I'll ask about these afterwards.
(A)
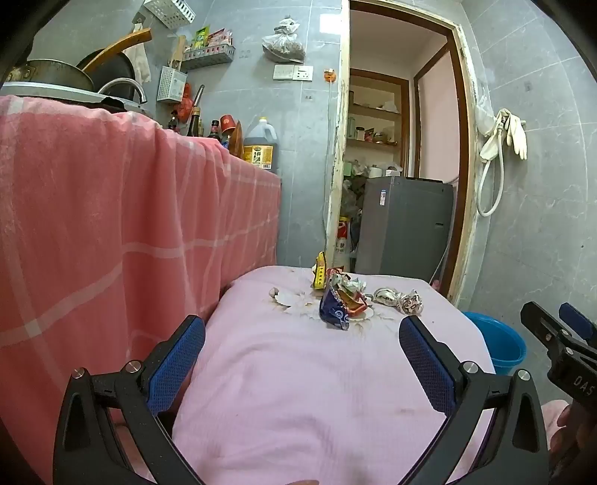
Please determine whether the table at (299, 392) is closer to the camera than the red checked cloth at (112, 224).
No
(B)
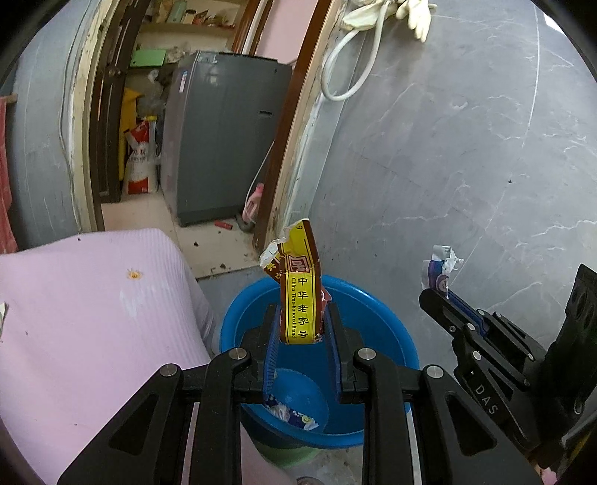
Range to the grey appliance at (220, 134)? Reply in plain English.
Close to 869 millimeters.
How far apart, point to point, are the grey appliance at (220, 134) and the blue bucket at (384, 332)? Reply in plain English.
It's about 966 millimeters.
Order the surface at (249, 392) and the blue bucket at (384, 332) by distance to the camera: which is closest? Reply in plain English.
The surface at (249, 392) sits closer.
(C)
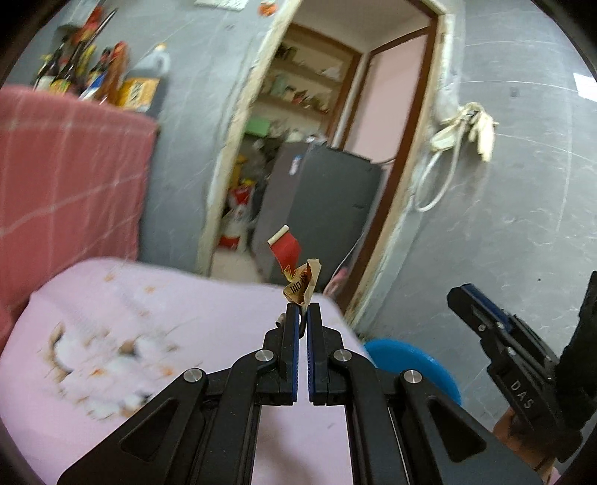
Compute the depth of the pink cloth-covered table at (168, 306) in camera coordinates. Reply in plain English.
It's roughly 251 millimeters from the lens.
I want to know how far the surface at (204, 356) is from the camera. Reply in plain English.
Approximately 201 millimeters.
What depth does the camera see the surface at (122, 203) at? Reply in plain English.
I'd estimate 391 millimeters.
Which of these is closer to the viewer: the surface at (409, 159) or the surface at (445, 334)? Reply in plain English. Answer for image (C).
It's the surface at (445, 334).
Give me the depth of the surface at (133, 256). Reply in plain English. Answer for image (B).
I'd estimate 173 millimeters.
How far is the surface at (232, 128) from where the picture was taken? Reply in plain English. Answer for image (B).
881 millimeters, roughly.
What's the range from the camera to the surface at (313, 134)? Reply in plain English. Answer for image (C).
It's about 1881 millimeters away.
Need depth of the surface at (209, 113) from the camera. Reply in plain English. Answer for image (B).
I'd say 773 millimeters.
